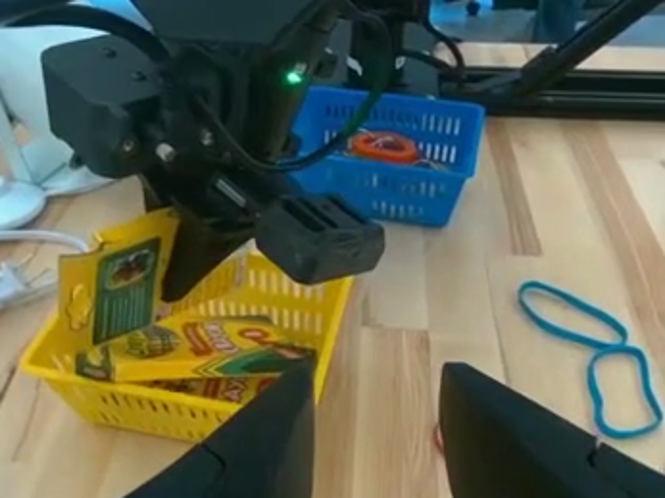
**Question:** how far ahead of the gripper tips is the yellow bin at pixel (123, 404) along its axis
In mm, please.
**Answer:** 180

**Question:** For alignment with the blue bin at pixel (402, 193), would you move the gripper left or right?
**Answer:** right

**Question:** Please report the distance between the lens and the blue bin at pixel (402, 193). In mm, please.
**Answer:** 465

**Question:** How far left or right should I steer the arm to line up with the yellow bin at pixel (123, 404) in mm? Positive means right.
**Answer:** -114

